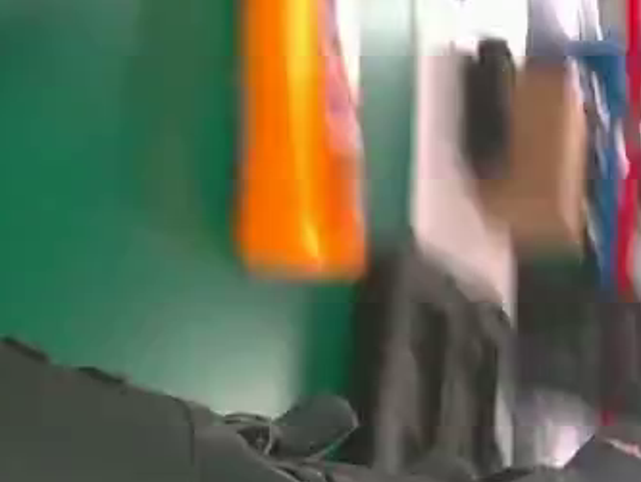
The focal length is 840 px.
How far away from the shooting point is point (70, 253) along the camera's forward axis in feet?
1.327

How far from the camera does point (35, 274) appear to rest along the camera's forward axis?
0.385 meters

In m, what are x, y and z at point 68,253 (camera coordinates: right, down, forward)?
(-0.113, 0.006, 0.403)

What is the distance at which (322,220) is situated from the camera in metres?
0.501

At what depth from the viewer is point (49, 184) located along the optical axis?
39.1cm

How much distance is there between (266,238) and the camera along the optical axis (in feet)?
1.657

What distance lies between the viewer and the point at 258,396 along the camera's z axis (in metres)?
0.583

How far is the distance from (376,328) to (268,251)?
20.9 cm

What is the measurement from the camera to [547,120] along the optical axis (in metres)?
1.055

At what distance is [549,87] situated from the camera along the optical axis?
106.0cm

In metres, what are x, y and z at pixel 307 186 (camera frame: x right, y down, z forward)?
(-0.006, -0.032, 0.497)

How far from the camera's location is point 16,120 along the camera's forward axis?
37.1cm

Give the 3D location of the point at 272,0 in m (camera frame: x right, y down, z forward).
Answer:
(-0.026, -0.139, 0.495)
